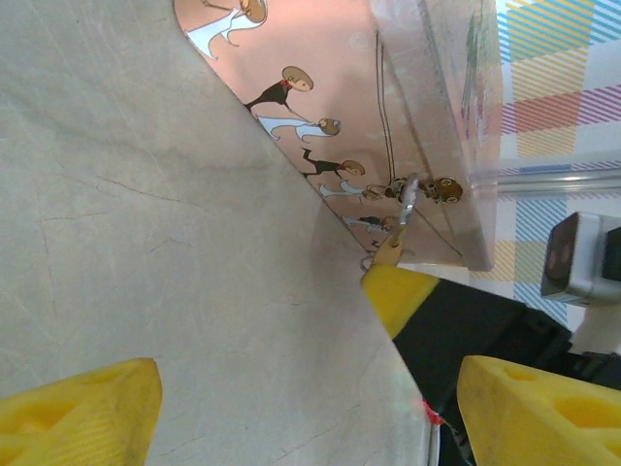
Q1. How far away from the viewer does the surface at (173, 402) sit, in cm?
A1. 14.0 centimeters

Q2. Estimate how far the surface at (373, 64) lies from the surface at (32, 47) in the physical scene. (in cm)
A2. 10.0 centimeters

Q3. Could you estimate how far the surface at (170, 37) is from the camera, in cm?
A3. 13.5 centimeters

